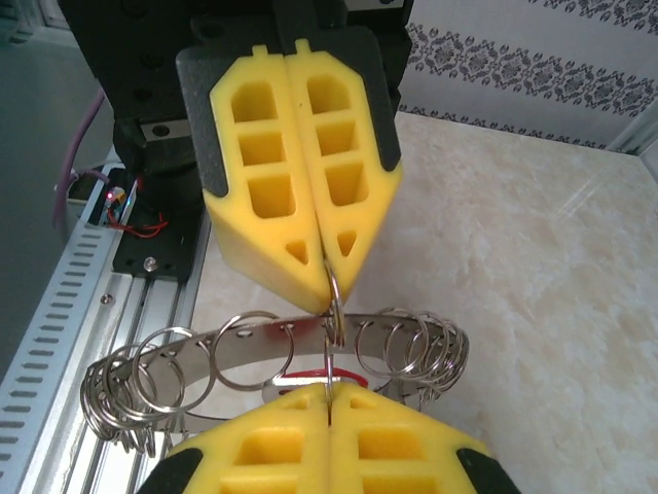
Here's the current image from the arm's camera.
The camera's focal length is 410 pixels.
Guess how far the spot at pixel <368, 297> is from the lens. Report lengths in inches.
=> ~16.7 in
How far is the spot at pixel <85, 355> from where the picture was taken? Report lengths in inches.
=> ~13.1 in
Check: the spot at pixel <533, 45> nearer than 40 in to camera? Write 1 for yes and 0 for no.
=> 1
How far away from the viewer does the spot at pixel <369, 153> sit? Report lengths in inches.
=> ~4.0 in
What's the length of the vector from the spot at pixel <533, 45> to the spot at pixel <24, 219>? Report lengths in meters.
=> ~0.725 m
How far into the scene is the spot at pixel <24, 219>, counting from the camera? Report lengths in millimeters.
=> ~390 mm
